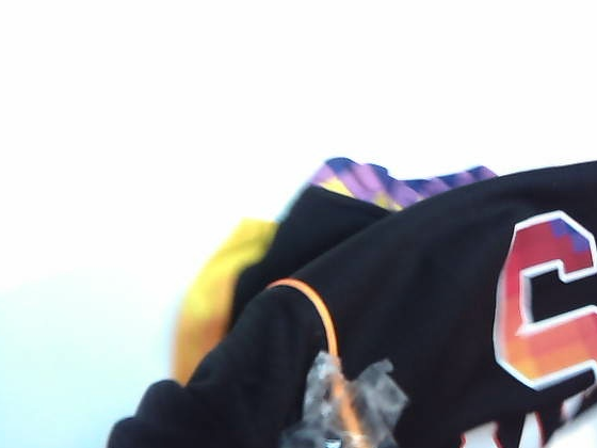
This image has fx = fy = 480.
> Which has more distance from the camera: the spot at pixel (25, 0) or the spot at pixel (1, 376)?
My answer is the spot at pixel (25, 0).
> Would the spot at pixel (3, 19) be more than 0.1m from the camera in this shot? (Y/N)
Y
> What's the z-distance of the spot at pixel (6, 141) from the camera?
Estimated at 0.193m.
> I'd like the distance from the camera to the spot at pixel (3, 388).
Its depth is about 0.179m.
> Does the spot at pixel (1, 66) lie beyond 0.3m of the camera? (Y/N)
N
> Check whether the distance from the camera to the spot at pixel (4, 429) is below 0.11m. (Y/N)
N
